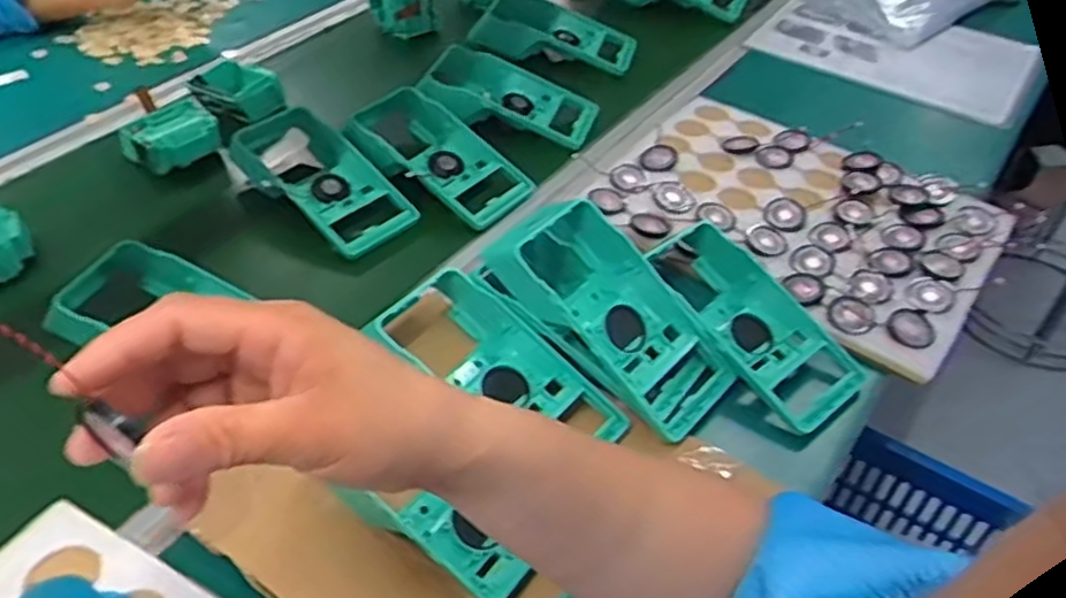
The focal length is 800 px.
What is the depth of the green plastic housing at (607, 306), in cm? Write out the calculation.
Edge pixels: (517, 224), (706, 413)
Real size ≈ 19.1 cm
Size in pixels = √((706 − 517)² + (413 − 224)²) = 267 px
Depth = focal length × real size ÷ size in pixels = 800 × 19.1 ÷ 267 = 57.2 cm
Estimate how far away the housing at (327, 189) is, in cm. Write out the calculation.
Edge pixels: (251, 124), (394, 236)
Real size ≈ 16.5 cm
Size in pixels = √((394 − 251)² + (236 − 124)²) = 182 px
Depth = focal length × real size ÷ size in pixels = 800 × 16.5 ÷ 182 = 72.5 cm
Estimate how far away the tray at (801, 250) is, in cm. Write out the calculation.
Edge pixels: (631, 145), (967, 317)
Real size ≈ 33.2 cm
Size in pixels = √((967 − 631)² + (317 − 145)²) = 377 px
Depth = focal length × real size ÷ size in pixels = 800 × 33.2 ÷ 377 = 70.5 cm
